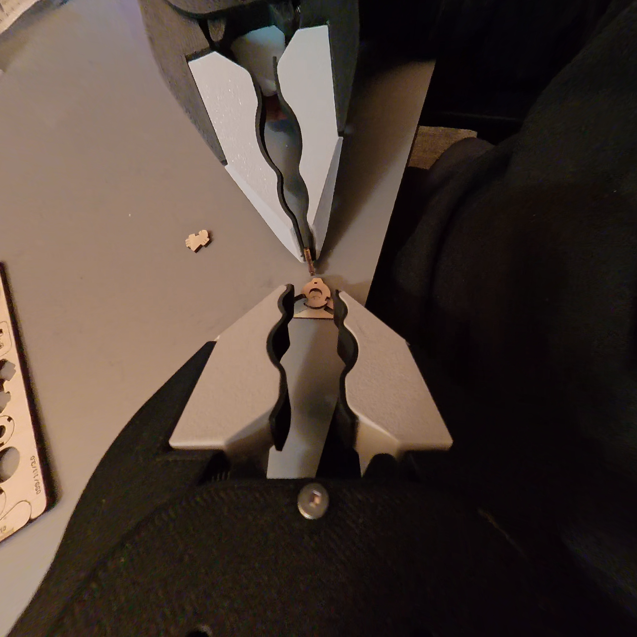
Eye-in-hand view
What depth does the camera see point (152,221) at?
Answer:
19.9 cm
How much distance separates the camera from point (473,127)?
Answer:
28.5 cm
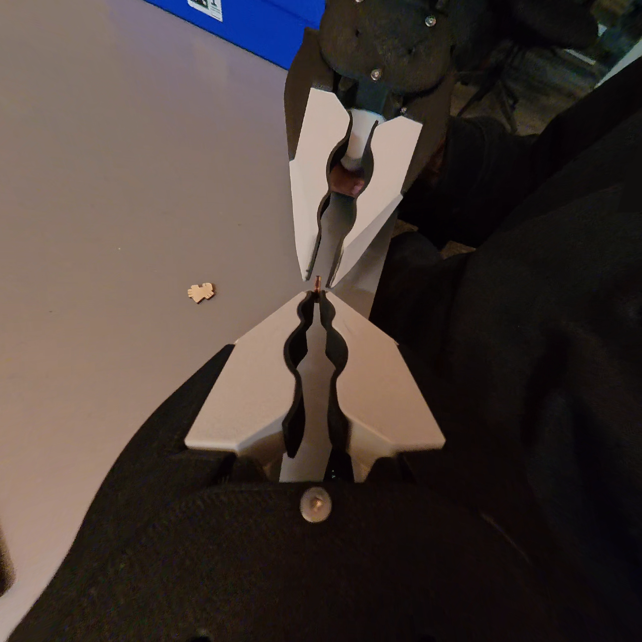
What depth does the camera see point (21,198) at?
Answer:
19.1 cm
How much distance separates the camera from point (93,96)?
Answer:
24.2 cm
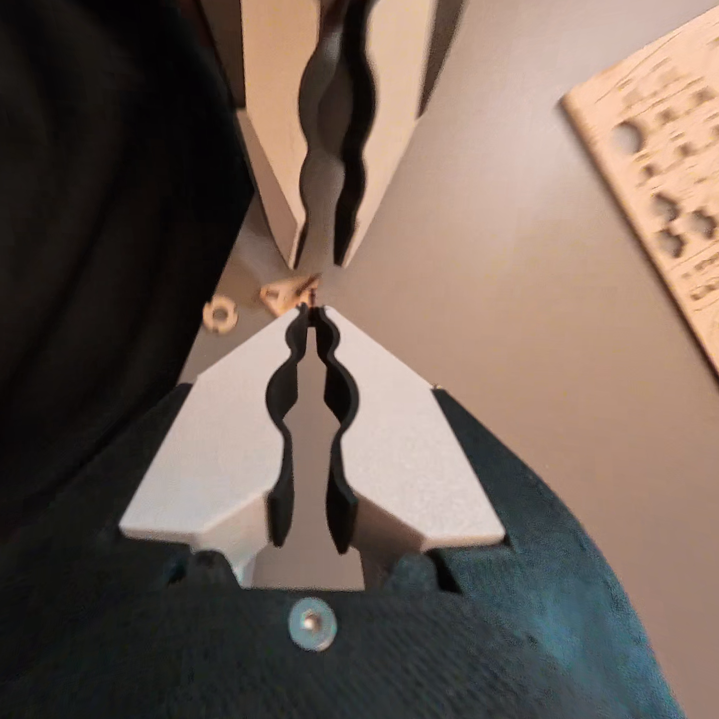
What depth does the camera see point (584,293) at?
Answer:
22.0 cm
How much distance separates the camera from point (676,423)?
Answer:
22.9 cm
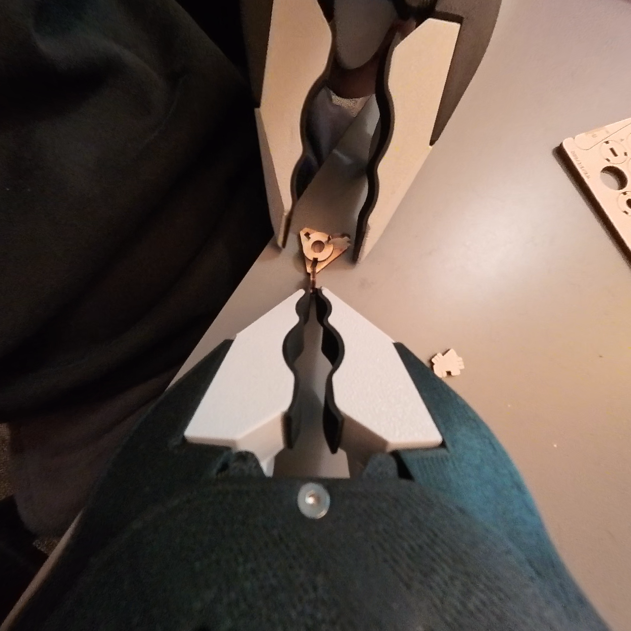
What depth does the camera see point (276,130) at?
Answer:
12.1 cm
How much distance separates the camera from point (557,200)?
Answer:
17.3 cm
